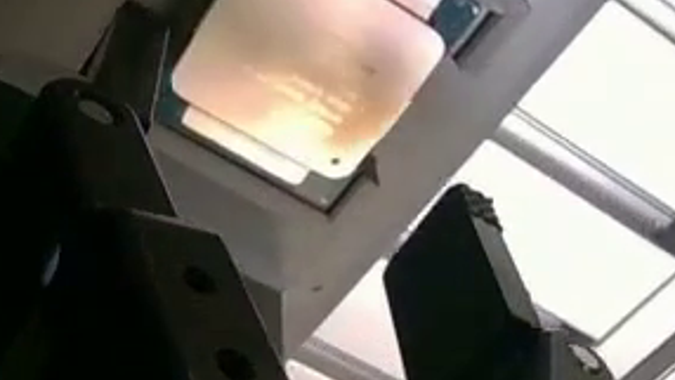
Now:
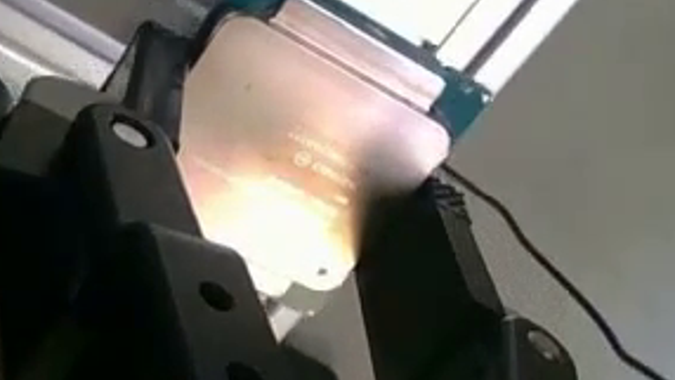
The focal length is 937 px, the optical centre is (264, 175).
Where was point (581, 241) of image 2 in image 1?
hidden
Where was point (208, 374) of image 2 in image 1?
on the gripper
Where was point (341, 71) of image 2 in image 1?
moved
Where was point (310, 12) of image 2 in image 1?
moved
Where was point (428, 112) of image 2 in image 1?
moved
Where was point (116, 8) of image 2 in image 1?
hidden
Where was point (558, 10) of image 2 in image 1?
out of view
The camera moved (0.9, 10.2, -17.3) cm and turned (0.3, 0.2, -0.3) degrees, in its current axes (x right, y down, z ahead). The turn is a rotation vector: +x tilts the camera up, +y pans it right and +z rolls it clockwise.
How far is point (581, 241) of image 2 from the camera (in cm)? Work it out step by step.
Match in image 1: hidden, so can't triangulate
Depth: about 149.9 cm
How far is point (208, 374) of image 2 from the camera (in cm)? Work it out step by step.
Match in image 1: it moves with the camera, so can't triangulate
Depth: about 7.6 cm
